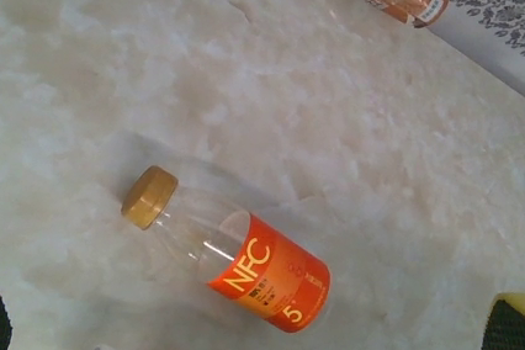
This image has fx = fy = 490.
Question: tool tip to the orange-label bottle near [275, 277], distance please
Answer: about 23.7 cm

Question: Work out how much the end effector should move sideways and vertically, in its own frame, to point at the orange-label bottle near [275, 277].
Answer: right: 2.1 cm; down: 15.3 cm

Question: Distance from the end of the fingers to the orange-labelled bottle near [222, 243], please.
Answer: about 23.0 cm

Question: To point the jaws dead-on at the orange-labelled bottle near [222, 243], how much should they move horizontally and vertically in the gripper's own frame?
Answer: left: 1.4 cm; down: 13.2 cm

